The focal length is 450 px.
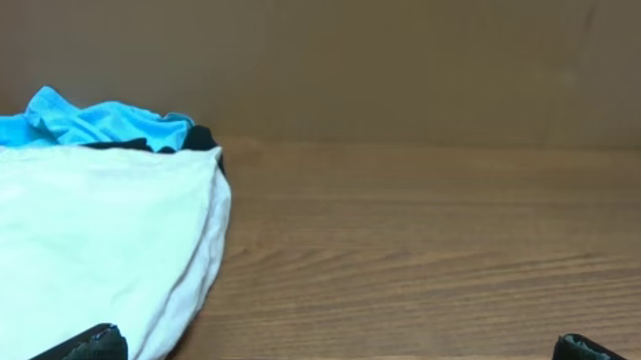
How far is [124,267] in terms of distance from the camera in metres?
0.30

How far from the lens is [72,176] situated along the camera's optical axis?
16.33 inches

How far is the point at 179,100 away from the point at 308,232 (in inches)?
11.15

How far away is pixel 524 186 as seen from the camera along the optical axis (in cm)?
53.1

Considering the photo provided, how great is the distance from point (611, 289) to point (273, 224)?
30.9cm

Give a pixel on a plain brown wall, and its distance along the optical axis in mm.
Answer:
[424, 40], 553 mm

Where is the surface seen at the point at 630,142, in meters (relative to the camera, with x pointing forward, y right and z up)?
(0.637, 0.460, 0.056)

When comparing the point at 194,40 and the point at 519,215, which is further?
the point at 194,40

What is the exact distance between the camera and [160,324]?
0.28m

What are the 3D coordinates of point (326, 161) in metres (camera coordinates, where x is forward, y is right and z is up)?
(0.564, 0.009, 0.023)

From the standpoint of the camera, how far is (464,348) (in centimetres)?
30.9

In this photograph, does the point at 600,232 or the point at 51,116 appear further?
the point at 51,116

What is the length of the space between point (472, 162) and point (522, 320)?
0.28m

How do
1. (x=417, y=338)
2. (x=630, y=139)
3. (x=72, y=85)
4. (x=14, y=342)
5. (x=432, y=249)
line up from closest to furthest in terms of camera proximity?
(x=14, y=342)
(x=417, y=338)
(x=432, y=249)
(x=72, y=85)
(x=630, y=139)

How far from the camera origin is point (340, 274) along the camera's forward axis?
0.38 meters

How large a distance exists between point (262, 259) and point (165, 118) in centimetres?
27.5

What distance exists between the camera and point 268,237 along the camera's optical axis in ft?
1.37

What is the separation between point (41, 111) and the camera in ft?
1.77
